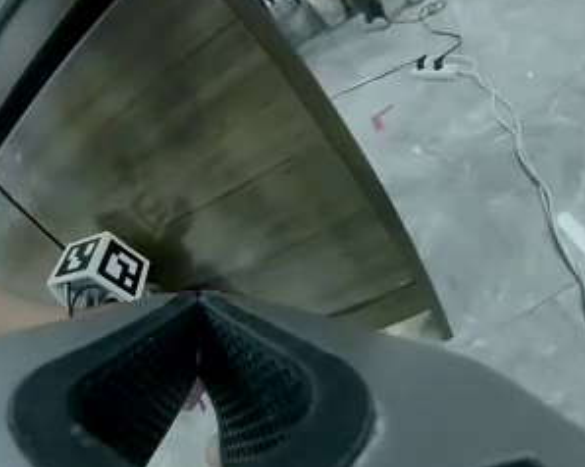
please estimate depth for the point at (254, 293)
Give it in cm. About 39.5 centimetres from the camera.
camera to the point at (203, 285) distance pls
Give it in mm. The camera is 382 millimetres from the point at (203, 285).
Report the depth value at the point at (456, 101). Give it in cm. Close to 85.1 centimetres.
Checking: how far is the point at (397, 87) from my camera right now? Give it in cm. Estimated at 108.8 centimetres.
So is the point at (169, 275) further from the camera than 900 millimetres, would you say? No
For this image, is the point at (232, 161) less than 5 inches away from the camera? No
